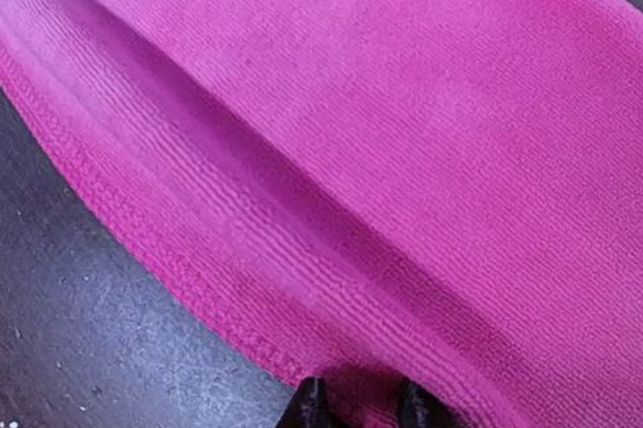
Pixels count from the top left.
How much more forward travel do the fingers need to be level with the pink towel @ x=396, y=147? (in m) The gripper's remaining advance to be level with the pink towel @ x=396, y=147 is 0.035m.
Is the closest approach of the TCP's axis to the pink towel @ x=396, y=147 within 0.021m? nope
